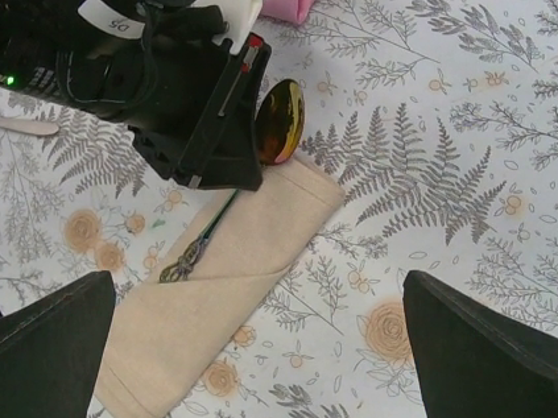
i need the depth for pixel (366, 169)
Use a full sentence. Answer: Pixel (366, 169) is at a depth of 40.5 centimetres.
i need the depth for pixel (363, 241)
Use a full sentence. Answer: Pixel (363, 241) is at a depth of 39.5 centimetres.
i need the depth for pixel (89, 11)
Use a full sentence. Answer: Pixel (89, 11) is at a depth of 19.9 centimetres.
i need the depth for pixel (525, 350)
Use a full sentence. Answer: Pixel (525, 350) is at a depth of 8.8 centimetres.
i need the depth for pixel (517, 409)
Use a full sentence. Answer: Pixel (517, 409) is at a depth of 8.3 centimetres.
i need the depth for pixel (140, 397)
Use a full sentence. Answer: Pixel (140, 397) is at a depth of 40.6 centimetres.
